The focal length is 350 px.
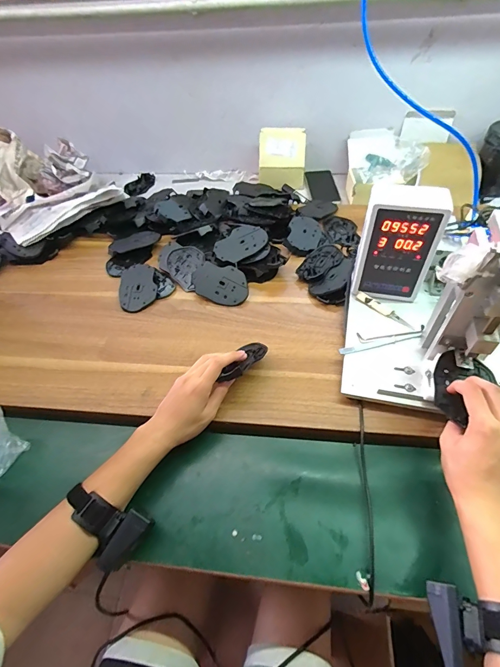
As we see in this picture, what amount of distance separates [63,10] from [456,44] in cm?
90.6

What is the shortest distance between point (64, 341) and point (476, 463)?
629mm

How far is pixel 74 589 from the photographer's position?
960 mm

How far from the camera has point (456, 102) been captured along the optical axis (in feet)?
2.874

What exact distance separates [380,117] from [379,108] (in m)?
0.025

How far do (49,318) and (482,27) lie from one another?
1094 mm

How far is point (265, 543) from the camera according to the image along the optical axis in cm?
43.3

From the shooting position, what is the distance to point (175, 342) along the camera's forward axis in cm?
60.9

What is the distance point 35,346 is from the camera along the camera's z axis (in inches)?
23.71

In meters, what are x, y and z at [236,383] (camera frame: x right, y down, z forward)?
(-0.022, 0.078, 0.545)

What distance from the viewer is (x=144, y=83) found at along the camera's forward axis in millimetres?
1200

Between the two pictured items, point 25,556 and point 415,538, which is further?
point 415,538

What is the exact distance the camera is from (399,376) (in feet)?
1.651

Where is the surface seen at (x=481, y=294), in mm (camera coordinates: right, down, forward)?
(267, -45, 399)

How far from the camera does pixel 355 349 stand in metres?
0.550

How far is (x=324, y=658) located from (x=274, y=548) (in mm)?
221

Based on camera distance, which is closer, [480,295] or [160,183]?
[480,295]

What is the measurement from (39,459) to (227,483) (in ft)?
0.945

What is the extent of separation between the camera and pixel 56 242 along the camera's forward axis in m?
0.772

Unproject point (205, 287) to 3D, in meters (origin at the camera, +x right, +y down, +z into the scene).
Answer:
(-0.086, -0.089, 0.672)

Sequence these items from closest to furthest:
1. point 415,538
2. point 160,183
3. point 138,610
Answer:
point 415,538 < point 138,610 < point 160,183

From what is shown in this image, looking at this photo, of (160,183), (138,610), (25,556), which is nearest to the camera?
(25,556)
